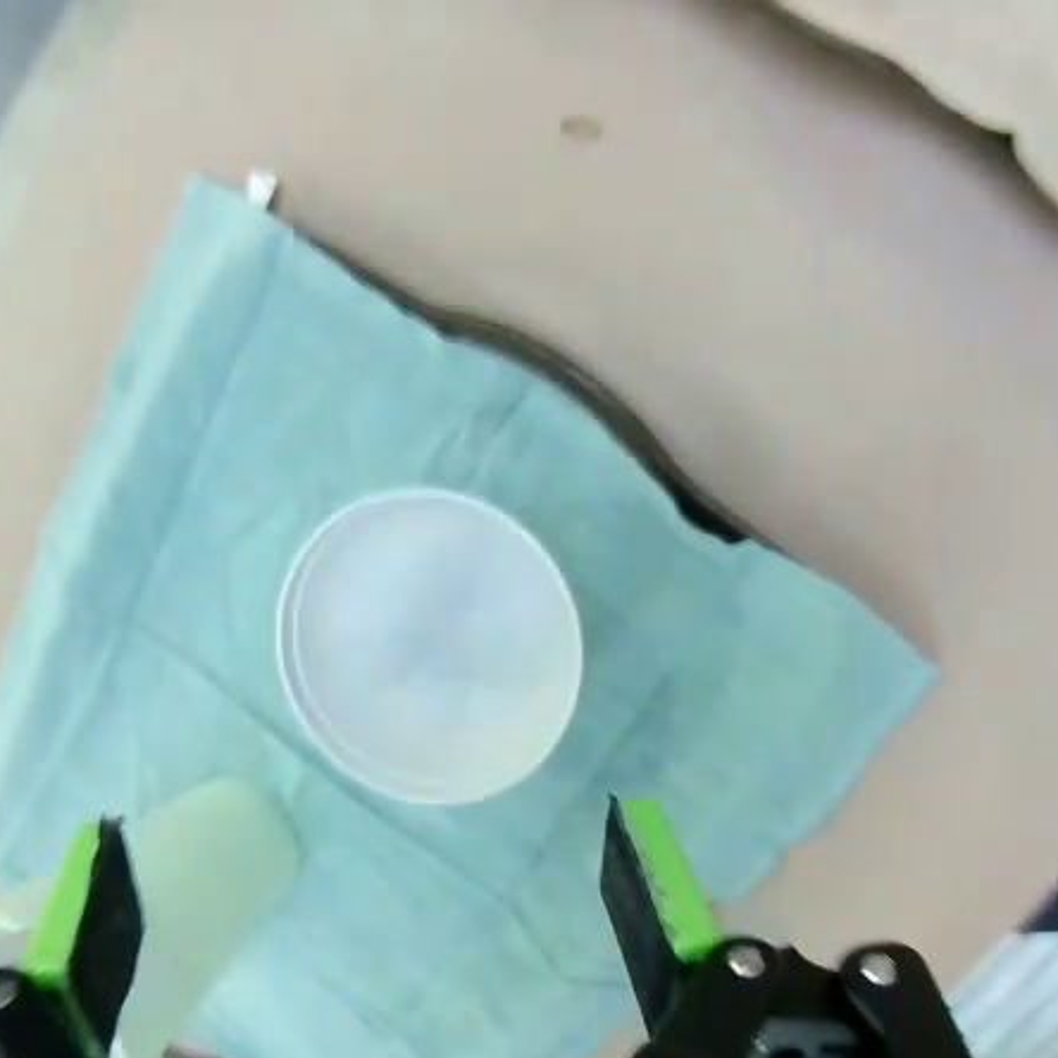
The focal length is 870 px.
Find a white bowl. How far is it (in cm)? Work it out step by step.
Position in the image: (427, 646)
Edges: (430, 489), (430, 804)
Span in the image = 804 - 489 = 315 px
True span ≈ 11.5 cm
Distance = focal length · true span / span in the image = 870 · 11.5 / 315 = 31.8 cm
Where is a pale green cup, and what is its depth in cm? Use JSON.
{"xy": [196, 894], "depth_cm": 31.5}
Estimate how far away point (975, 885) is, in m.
0.312
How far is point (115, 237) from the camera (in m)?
0.376
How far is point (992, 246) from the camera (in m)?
0.268
